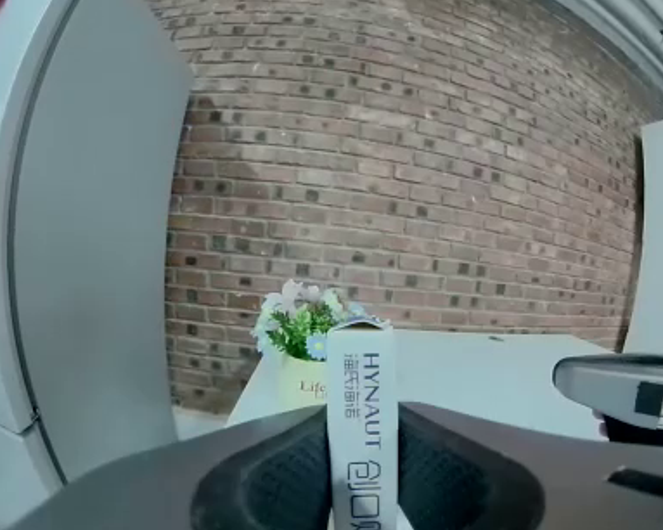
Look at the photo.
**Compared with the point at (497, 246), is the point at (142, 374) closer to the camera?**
Yes

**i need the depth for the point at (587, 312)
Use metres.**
About 0.904 m

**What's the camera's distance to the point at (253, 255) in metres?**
About 0.796 m

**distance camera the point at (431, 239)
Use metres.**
About 0.827 m

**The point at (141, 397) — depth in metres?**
About 0.583 m

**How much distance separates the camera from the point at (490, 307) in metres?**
About 0.861 m

